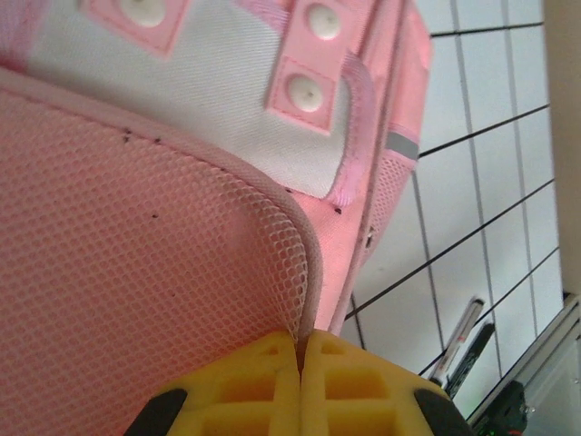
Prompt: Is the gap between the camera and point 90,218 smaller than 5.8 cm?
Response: no

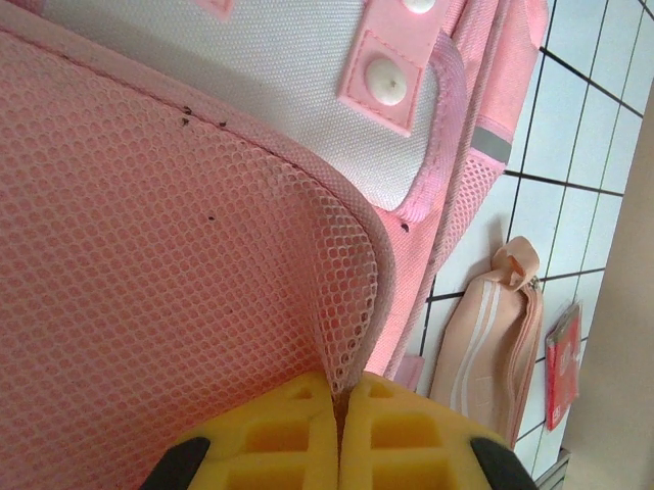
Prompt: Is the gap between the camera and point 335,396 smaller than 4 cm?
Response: no

